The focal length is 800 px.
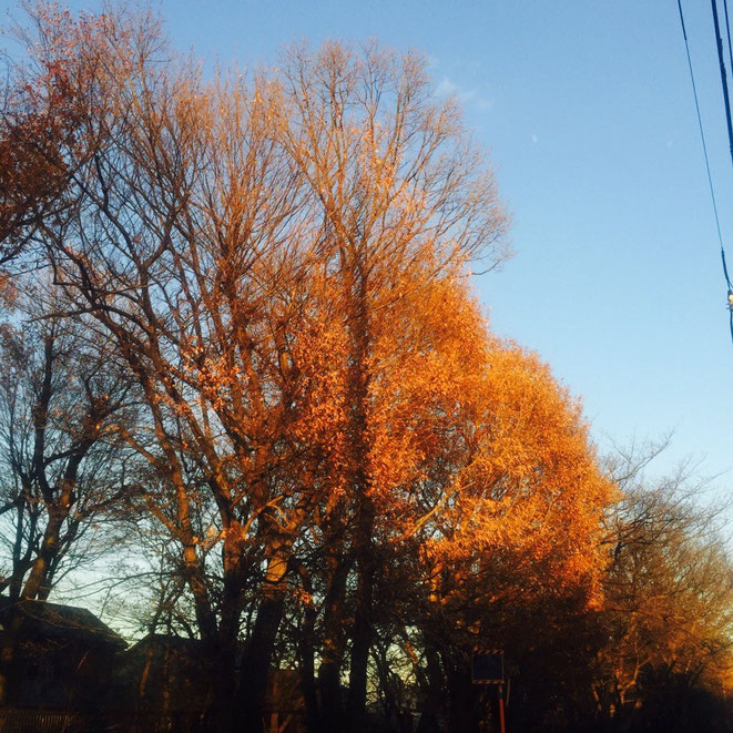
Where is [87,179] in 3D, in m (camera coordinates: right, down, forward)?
(-4.96, -3.33, 14.23)

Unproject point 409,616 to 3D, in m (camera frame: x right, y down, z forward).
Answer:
(0.96, 5.55, 17.83)

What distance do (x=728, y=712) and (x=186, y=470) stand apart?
43.2m

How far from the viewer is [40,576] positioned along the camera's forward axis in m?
21.2

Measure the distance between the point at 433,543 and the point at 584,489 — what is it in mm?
6907

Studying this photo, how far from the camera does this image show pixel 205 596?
14734 millimetres

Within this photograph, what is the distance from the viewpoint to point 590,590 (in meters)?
24.0

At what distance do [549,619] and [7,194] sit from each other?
17886mm

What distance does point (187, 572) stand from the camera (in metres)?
14.1

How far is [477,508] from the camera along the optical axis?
19422 mm

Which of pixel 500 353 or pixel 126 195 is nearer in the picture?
pixel 126 195

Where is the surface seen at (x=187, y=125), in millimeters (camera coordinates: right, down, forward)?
(-3698, -4985, 16609)

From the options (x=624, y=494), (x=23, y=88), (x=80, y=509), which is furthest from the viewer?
(x=624, y=494)

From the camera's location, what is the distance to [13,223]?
1044 centimetres

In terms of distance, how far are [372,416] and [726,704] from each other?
135 ft

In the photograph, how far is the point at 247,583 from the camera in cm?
1480

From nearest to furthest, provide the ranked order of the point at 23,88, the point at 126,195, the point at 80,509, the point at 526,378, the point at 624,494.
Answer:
the point at 23,88
the point at 126,195
the point at 80,509
the point at 526,378
the point at 624,494

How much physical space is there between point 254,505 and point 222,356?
9.48ft

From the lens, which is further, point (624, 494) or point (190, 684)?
point (624, 494)

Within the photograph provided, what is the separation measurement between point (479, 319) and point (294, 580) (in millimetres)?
9570

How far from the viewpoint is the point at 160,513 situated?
15828 millimetres

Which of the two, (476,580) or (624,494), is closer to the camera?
(476,580)

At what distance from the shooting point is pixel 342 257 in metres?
18.9
